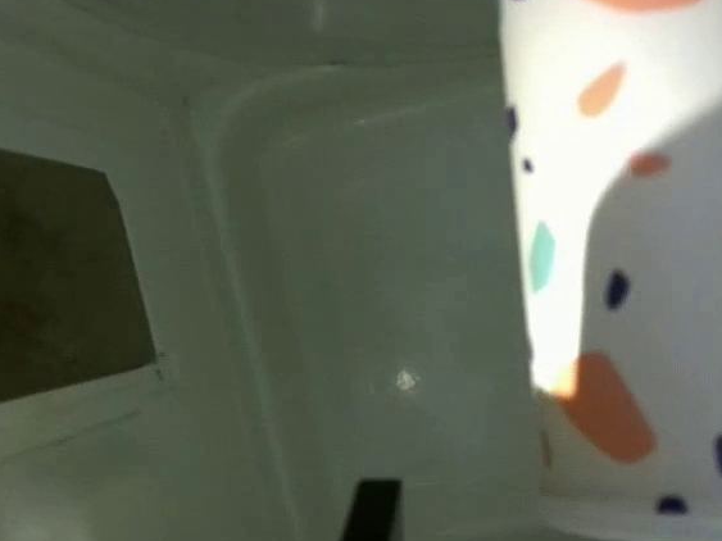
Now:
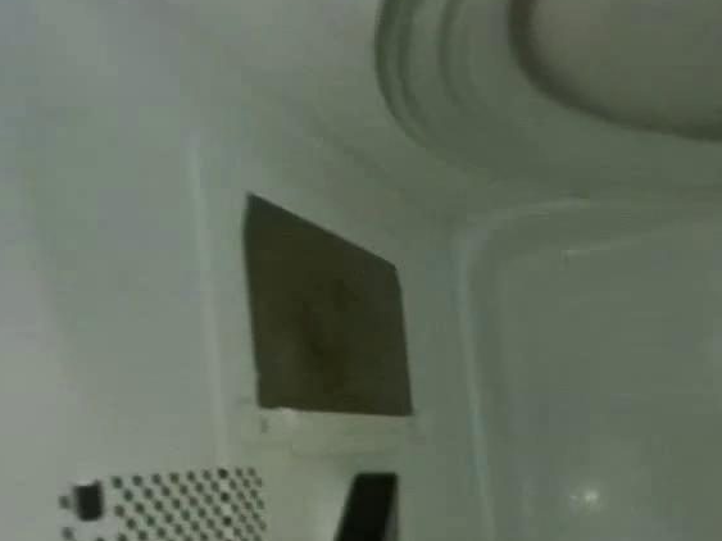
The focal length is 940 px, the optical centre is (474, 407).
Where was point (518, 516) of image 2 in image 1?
[314, 441]
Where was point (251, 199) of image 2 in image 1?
out of view
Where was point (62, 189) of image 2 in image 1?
out of view
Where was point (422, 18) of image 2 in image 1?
out of view
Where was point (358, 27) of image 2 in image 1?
out of view
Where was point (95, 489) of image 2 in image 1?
out of view
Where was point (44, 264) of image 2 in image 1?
out of view
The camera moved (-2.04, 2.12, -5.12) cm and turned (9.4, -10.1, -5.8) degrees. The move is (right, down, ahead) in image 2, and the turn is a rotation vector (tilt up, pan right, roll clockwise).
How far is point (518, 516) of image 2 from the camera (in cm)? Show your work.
In image 1: (314, 441)
Lens distortion: small
Corrected for the turn = (314, 441) rotated by (-9.4, 10.1, 5.8) degrees = (469, 588)
Parallax in y = 588 - 516 = 72 px
Pixels from centre = 588 - 407 = 181 px
Depth = (focal length * move down - pixels from centre * move ahead) / parallax = (940 * 2.12 - 181 * (-5.12)) / 72 = (1992.8 - (-926.72)) / 72 = 2919.52 / 72 = 40.5 cm
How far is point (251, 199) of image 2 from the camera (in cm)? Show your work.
In image 1: out of view, so can't triangulate
Estimated depth ≈ 22.3 cm
